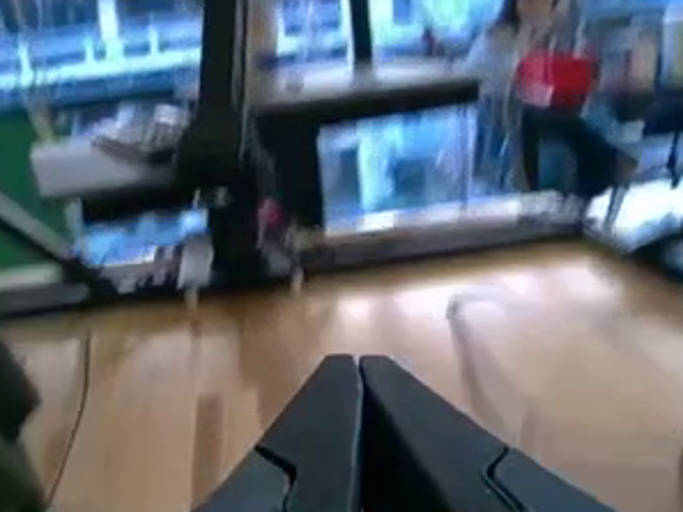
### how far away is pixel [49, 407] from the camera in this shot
563 mm

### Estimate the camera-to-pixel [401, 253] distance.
811 mm

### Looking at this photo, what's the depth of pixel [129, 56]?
3615 mm

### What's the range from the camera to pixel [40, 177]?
1214 mm

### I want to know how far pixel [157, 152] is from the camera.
1228 mm

